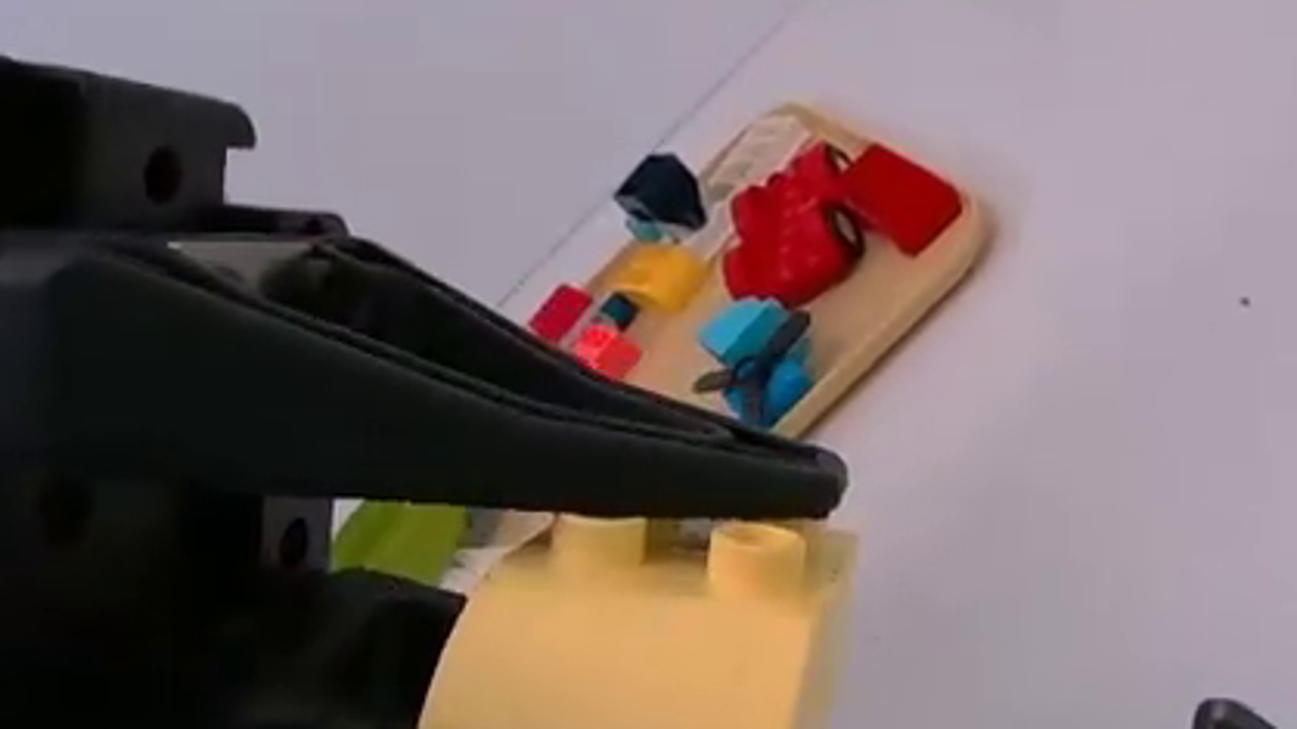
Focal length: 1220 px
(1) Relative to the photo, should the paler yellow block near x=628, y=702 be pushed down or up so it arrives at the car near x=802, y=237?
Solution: up
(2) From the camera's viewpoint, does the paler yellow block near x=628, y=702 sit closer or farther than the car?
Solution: closer
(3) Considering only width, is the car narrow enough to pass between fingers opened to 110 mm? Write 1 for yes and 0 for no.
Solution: 1
